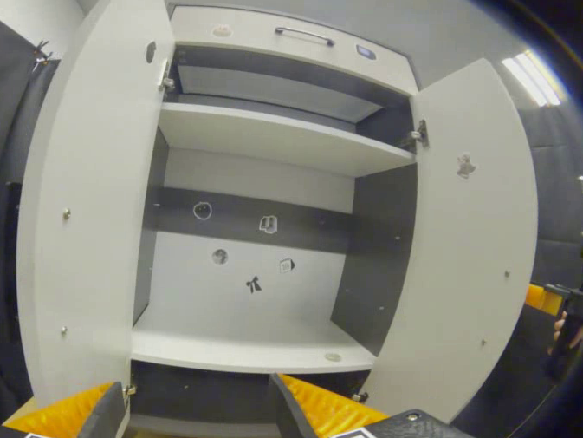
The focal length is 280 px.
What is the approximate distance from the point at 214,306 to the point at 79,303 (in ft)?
1.706

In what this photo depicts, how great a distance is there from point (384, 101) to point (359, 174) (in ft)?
0.781

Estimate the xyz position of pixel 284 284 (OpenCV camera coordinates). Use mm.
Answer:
(-13, 189, 704)

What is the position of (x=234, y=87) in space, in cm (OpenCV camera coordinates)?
(-11.1, -37.0, 60.6)

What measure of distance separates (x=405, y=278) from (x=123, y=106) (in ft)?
1.753

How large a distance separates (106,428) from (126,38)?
331mm

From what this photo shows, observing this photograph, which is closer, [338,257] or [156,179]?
[156,179]

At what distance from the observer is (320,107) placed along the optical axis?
2.280 ft

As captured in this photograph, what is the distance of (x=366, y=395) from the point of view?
44.3 centimetres

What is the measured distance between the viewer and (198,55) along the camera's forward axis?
44.2cm

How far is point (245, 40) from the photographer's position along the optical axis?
1.368 feet

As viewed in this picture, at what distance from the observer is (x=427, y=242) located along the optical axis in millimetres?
458

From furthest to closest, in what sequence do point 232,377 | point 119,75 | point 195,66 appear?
1. point 232,377
2. point 195,66
3. point 119,75

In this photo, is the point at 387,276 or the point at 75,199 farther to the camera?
the point at 387,276

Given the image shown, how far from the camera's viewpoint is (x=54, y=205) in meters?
0.119

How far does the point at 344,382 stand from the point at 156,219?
0.623m

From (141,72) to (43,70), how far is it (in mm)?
1039

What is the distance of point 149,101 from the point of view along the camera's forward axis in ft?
0.983

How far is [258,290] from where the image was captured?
2.240ft

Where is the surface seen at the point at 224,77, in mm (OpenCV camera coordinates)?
(-121, -374, 556)

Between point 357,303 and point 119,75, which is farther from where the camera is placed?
point 357,303

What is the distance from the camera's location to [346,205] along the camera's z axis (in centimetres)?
76.7

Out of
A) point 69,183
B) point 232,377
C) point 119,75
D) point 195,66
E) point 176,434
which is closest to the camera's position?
point 69,183
